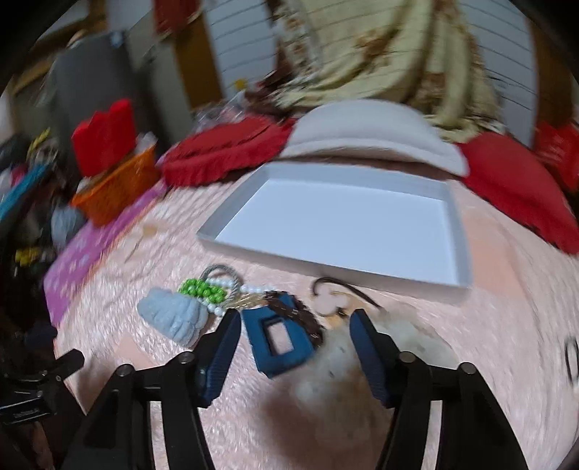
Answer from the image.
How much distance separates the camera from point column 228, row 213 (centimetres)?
It's 33.7cm away.
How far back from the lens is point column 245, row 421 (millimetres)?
146mm.
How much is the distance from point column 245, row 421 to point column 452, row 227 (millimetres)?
They're about 326mm apart.
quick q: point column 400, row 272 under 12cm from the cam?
Nope
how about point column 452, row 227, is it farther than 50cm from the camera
Nope
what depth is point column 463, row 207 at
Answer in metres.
The depth is 0.271m.
